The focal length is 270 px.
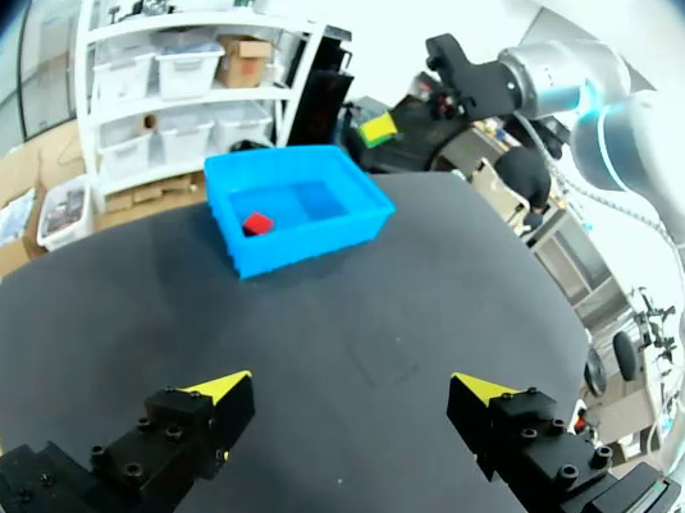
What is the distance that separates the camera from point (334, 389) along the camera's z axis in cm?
25.8

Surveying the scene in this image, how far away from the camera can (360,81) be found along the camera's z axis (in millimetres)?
1893

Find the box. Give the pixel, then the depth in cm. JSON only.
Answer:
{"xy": [315, 238], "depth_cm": 32.6}

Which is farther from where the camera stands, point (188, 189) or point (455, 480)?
point (188, 189)

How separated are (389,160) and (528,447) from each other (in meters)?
1.418

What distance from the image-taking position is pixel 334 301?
33.1 cm

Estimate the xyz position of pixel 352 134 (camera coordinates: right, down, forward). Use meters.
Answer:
(0.052, -0.671, 1.383)

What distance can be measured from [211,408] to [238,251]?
0.214 metres

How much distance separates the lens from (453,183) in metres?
0.730

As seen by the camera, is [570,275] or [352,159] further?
[570,275]

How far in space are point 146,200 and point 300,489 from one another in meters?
1.556

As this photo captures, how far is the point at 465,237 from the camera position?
1.817 feet

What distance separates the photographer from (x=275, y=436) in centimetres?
20.6

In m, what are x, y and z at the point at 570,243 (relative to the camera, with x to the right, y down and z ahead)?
(2.366, -0.191, 2.080)

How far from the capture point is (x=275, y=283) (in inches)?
12.49

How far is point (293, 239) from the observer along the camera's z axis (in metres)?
0.303

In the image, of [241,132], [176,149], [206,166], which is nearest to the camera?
[206,166]

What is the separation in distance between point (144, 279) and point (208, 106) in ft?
4.664

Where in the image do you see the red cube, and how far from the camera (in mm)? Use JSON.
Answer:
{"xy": [259, 224], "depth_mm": 327}
